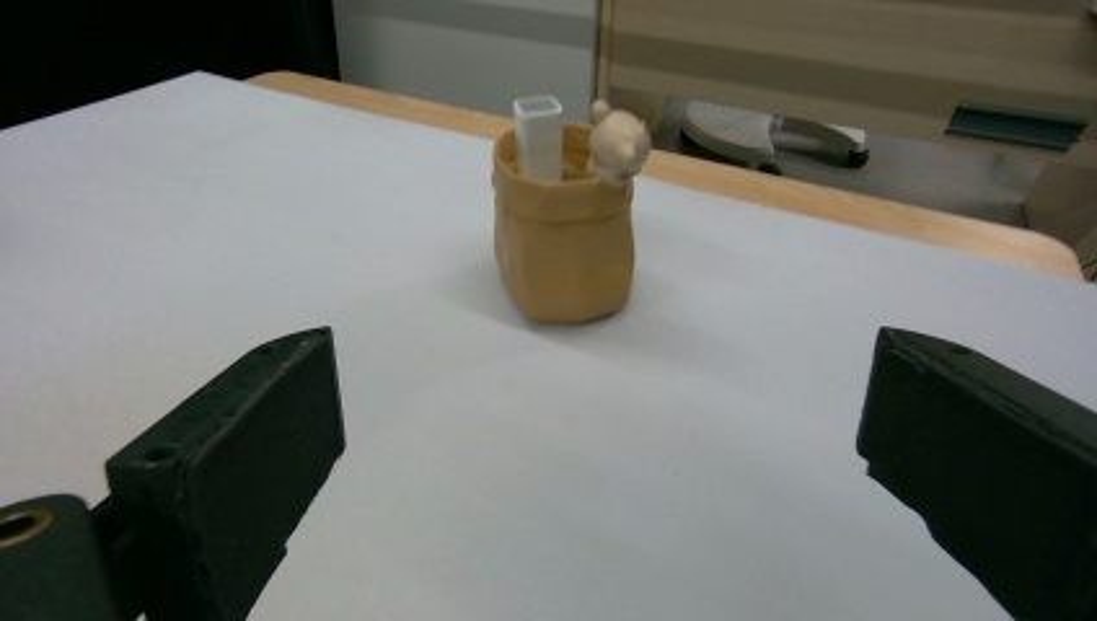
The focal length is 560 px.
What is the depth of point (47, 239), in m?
0.352
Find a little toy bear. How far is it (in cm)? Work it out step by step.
Position in the image: (619, 135)
Endpoints: (616, 185), (623, 113)
Size in the image = √((623 - 616)² + (185 - 113)²) = 72 px
Real size ≈ 3.0 cm
Distance from the camera = focal length × real size / size in the image = 560 × 3.0 / 72 = 23.3 cm
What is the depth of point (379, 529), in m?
0.201
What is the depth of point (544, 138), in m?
0.263
